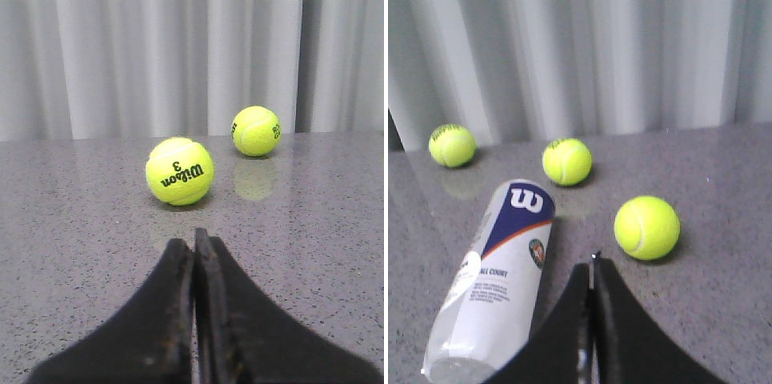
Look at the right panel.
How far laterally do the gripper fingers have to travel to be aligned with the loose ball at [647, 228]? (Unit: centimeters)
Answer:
Should be 5.4 cm right.
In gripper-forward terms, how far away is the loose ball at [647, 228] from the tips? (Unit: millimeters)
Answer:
Roughly 244 mm.
